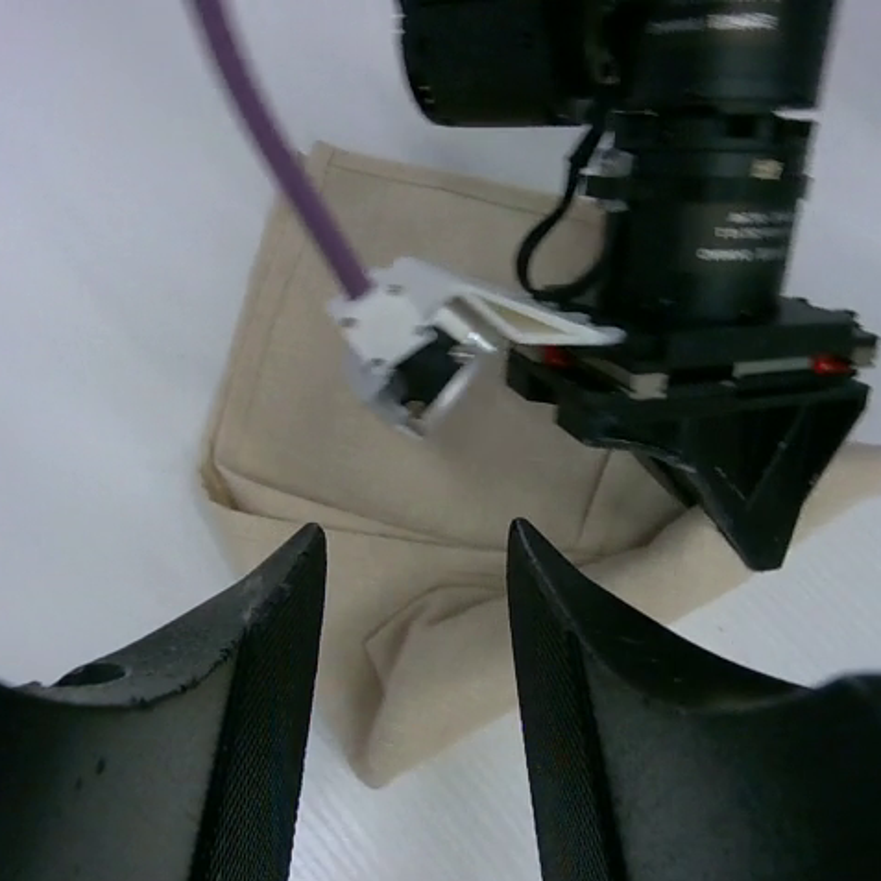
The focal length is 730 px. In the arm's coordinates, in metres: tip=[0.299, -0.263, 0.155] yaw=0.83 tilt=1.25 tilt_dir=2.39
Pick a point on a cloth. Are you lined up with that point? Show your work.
Cloth: at (414, 673)
Spot straight below the gripper: (411, 626)
Offset right in the image ≈ 0.001 m
Offset up in the image ≈ -0.018 m
Image right, in the arm's axes = (cos(yaw), sin(yaw)) = (cos(0.83), sin(0.83)) = (0.675, 0.738)
Image up, in the arm's axes = (-sin(yaw), cos(yaw)) = (-0.738, 0.675)
Move = offset right · image right + offset up · image up = 0.001 · (0.675, 0.738) + (-0.018) · (-0.738, 0.675) = (0.014, -0.011) m
New position = tip + move = (0.299, -0.263) + (0.014, -0.011) = (0.313, -0.274) m
Distance to move = √(0.014² + (-0.011)²) = 0.018 m
Lined up (within 0.02 m)? 0.018 < 0.02, so yes
